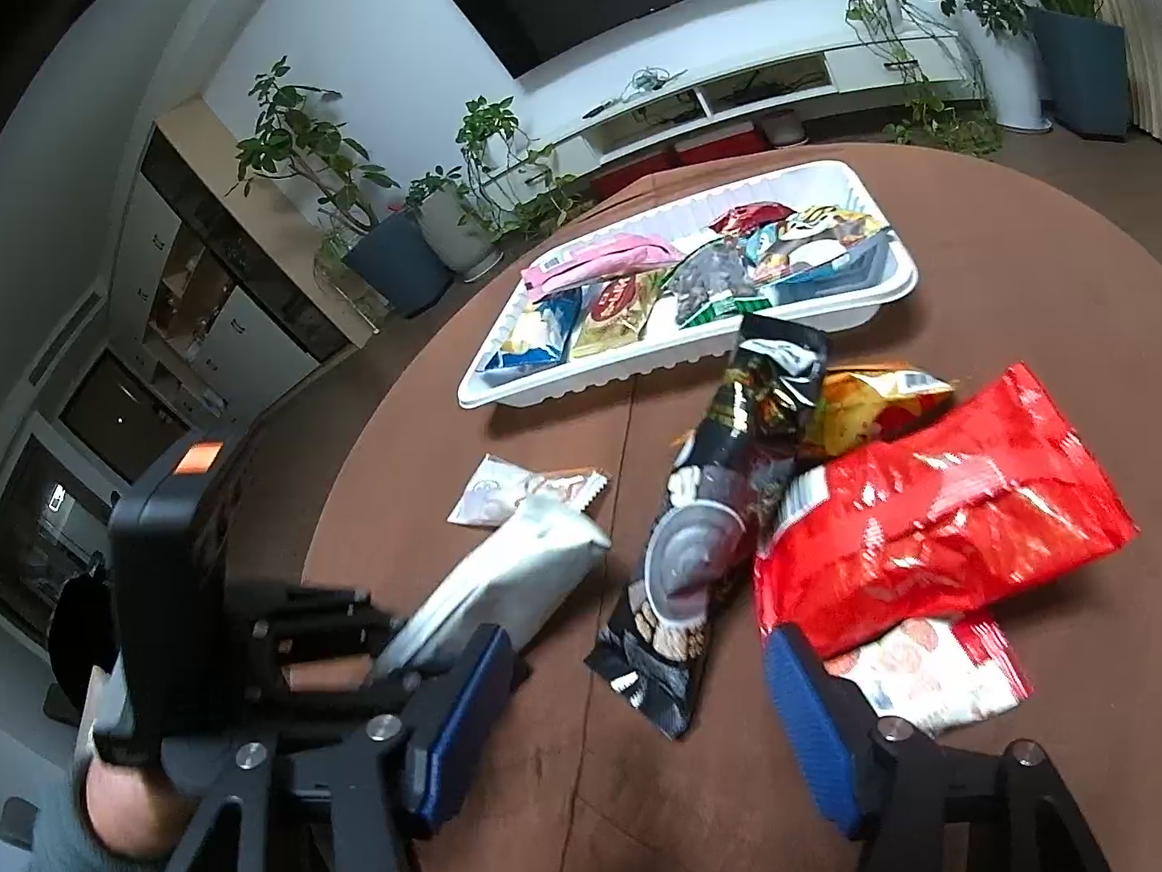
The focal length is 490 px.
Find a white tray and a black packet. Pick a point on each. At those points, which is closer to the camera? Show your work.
White tray: at (804, 185), depth ≈ 29.8 cm
Black packet: at (724, 489), depth ≈ 15.3 cm
Depths: 15.3 < 29.8
Closer: black packet
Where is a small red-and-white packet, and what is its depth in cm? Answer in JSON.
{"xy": [943, 675], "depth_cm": 11.9}
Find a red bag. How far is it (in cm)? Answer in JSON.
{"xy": [987, 504], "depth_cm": 11.4}
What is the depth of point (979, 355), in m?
0.18
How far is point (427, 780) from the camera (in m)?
0.07
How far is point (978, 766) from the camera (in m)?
0.06
